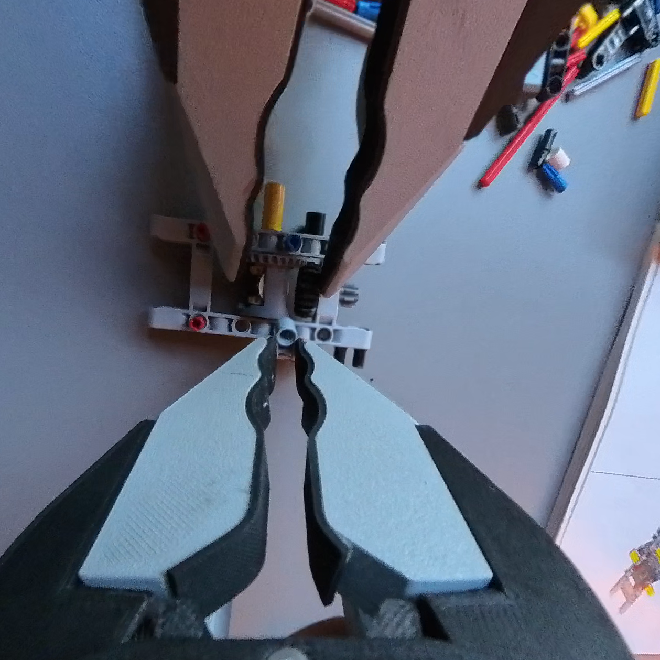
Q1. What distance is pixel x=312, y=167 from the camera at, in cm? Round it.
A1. 18 cm

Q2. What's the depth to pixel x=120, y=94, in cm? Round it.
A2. 15 cm

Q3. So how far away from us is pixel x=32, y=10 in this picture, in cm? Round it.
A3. 14 cm

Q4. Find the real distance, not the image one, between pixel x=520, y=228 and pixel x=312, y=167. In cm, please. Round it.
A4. 11 cm

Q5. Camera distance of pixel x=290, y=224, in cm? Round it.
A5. 18 cm

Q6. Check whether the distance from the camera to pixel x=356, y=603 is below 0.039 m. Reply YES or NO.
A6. NO

